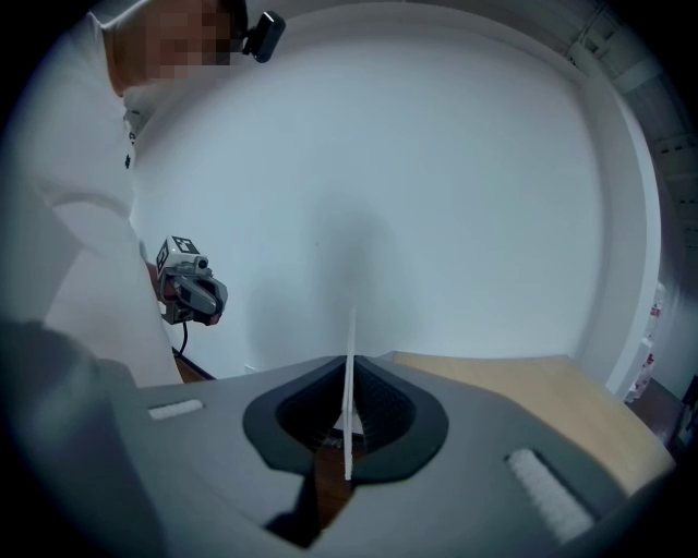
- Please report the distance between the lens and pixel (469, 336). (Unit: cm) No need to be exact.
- roughly 51 centimeters
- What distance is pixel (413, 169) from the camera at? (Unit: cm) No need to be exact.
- roughly 49 centimeters
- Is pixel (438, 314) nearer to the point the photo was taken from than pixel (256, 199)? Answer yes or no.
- yes
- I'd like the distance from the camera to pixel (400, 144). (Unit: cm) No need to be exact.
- roughly 48 centimeters
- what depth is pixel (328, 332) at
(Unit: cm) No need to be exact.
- roughly 65 centimeters
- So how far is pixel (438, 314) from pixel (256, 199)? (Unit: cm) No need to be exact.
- roughly 90 centimeters
